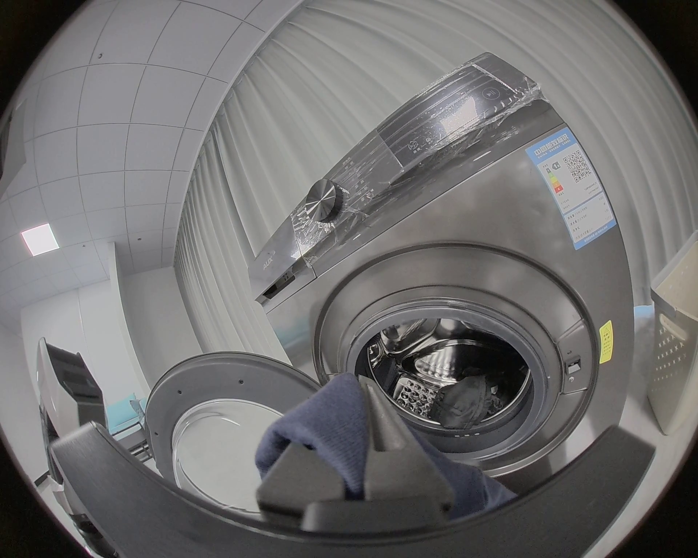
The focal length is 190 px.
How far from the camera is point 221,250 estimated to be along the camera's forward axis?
151.4cm

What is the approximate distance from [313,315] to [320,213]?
0.572ft

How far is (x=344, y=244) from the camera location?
0.830ft

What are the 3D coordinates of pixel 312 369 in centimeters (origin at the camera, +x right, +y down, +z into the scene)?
(-8.1, 19.4, 37.7)

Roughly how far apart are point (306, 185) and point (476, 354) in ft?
3.350

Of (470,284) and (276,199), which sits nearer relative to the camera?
(470,284)

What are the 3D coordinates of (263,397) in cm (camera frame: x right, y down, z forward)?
(-15.7, 21.5, 28.7)

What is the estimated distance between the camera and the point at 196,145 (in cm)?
149.3

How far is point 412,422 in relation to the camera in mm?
335

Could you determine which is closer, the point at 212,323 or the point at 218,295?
the point at 218,295

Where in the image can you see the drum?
[450, 378]

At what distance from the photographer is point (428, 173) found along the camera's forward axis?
176 mm

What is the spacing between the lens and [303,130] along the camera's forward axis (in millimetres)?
859

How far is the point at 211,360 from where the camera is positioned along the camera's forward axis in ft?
0.913

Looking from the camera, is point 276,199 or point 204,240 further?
point 204,240

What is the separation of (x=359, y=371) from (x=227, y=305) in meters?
1.848

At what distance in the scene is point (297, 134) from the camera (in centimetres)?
88.2

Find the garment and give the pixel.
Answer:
[328,428]

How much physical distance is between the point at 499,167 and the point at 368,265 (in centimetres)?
18.7
